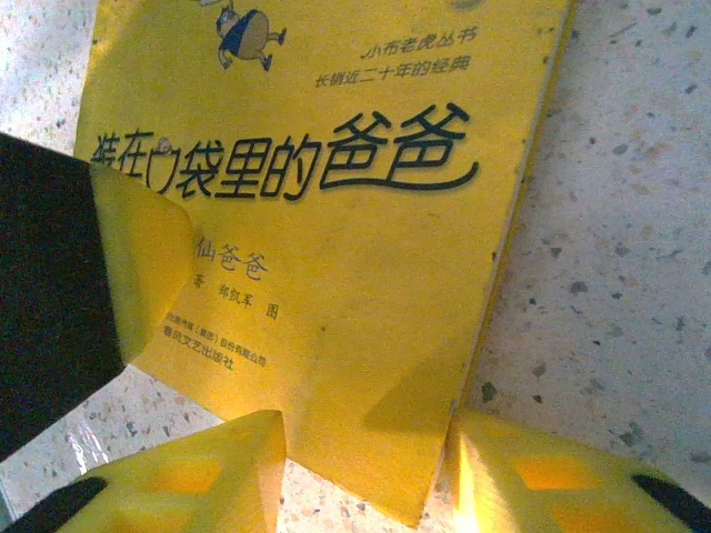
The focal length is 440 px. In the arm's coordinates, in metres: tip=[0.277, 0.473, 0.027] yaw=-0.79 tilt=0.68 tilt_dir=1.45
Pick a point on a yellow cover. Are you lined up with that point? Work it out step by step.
Yellow cover: at (339, 144)
Where the gripper would land if lowered straight down: (363, 432)
Error right in the image ≈ -0.005 m
Error up in the image ≈ 0.062 m
Image right, in the arm's axes = (cos(yaw), sin(yaw)) = (cos(-0.79), sin(-0.79)) = (0.704, -0.710)
Image up, in the arm's axes = (-sin(yaw), cos(yaw)) = (0.710, 0.704)
Move = error right × image right + error up × image up = -0.005 × (0.704, -0.710) + 0.062 × (0.710, 0.704) = (0.040, 0.047) m
Target = tip + move = (0.277, 0.473) + (0.040, 0.047) = (0.317, 0.520) m
Length of the move = √(0.040² + 0.047²) = 0.062 m
Lined up (within 0.02 m)? 0.062 ≥ 0.02, so no
